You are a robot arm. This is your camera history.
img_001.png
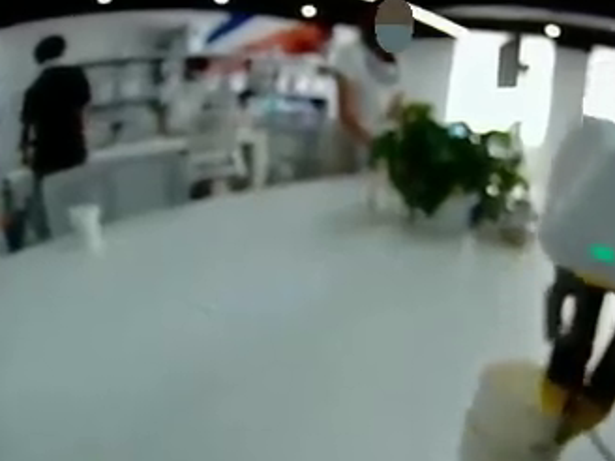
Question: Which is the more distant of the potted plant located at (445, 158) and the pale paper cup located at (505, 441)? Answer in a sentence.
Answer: The farther one is the potted plant.

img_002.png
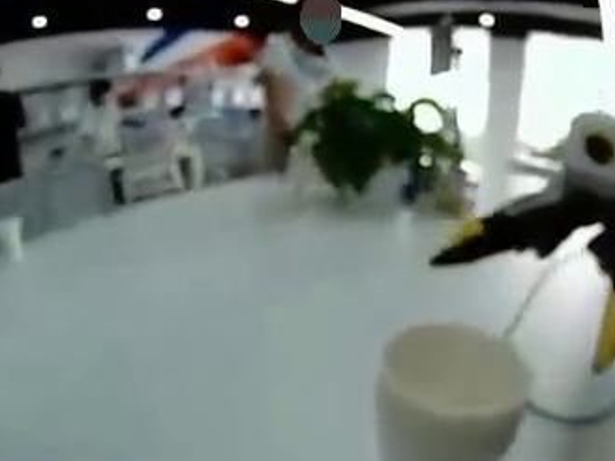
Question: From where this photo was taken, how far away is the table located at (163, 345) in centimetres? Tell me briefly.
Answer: Roughly 38 cm from the viewpoint.

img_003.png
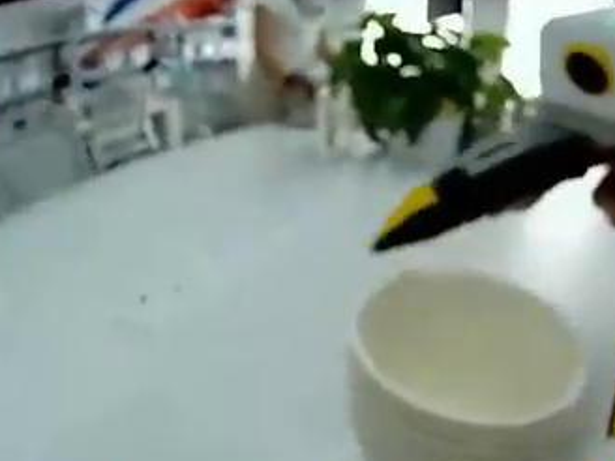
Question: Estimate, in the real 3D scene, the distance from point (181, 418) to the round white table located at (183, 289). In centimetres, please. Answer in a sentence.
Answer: I'd say 15 cm.

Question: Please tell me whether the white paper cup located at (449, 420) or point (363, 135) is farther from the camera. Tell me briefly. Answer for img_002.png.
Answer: Point (363, 135), by depth.

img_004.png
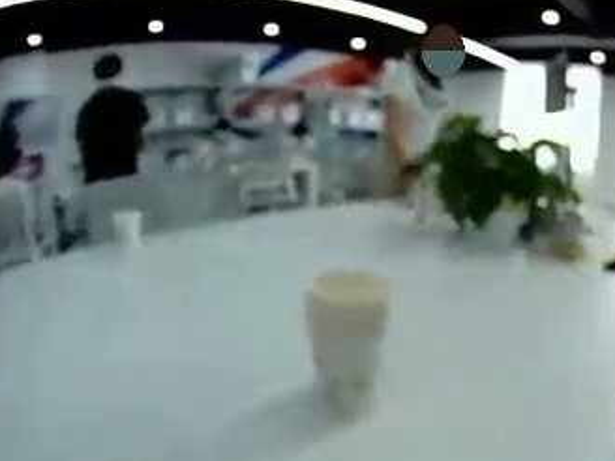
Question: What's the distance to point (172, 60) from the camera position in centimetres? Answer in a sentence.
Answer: Its depth is about 455 cm.

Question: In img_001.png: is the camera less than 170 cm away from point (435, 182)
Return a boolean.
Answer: True

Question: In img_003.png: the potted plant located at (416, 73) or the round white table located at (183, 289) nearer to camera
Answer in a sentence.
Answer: I'd say the round white table.

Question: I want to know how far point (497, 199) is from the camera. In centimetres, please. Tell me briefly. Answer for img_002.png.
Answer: Close to 109 cm.

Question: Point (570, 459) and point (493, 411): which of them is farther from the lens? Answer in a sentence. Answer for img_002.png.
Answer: Point (570, 459) is further away.

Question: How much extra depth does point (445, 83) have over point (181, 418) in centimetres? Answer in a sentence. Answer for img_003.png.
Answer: The gap is 40 cm.

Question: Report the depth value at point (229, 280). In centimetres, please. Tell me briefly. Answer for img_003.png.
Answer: About 36 cm.

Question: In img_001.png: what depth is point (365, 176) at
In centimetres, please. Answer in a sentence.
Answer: The camera is 159 cm from point (365, 176).

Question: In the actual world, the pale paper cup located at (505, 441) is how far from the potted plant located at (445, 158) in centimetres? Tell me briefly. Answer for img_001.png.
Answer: About 70 cm.

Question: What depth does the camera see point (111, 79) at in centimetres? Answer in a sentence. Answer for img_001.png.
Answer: Its depth is about 419 cm.

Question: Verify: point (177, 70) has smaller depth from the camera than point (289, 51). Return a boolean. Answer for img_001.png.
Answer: True

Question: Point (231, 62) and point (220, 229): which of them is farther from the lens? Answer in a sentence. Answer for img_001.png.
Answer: It would be point (231, 62).

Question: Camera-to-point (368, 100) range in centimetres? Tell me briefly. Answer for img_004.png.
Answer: About 577 cm.

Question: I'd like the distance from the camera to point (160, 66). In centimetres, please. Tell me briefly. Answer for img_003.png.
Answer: 361 cm.

